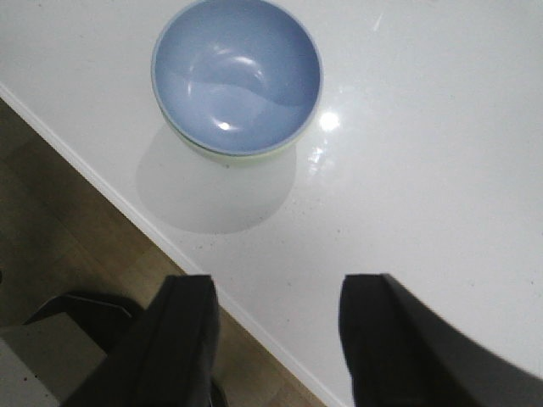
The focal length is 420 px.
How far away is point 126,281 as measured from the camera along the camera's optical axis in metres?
1.073

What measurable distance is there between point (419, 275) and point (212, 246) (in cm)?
17.6

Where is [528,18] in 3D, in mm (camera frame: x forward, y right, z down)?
(471, 290, -197)

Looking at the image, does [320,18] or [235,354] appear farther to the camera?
[235,354]

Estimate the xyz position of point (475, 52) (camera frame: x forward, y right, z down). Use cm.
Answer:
(44.6, 21.9, -14.9)

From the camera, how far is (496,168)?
39.6 centimetres

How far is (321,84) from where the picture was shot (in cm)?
33.7

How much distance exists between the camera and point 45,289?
1054 mm

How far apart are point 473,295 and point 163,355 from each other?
1.099 ft

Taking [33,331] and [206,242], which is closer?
[206,242]

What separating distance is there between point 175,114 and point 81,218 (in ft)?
2.962

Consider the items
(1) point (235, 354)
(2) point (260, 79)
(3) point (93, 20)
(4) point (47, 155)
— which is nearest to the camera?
(2) point (260, 79)

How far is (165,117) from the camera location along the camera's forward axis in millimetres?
322

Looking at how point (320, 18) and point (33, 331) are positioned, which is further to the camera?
point (33, 331)

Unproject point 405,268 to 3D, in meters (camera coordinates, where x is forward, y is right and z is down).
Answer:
(0.356, 0.116, 0.063)

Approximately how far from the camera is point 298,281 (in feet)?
1.135

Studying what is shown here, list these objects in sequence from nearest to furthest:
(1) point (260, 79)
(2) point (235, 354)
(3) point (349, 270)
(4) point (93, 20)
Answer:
(3) point (349, 270)
(1) point (260, 79)
(4) point (93, 20)
(2) point (235, 354)

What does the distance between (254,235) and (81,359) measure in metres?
0.579

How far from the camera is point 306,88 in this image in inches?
13.99

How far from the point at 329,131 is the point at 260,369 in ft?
2.605

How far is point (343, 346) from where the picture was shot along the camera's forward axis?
108mm

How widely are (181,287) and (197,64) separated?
30.4 centimetres

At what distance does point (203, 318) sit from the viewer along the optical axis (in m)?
0.091
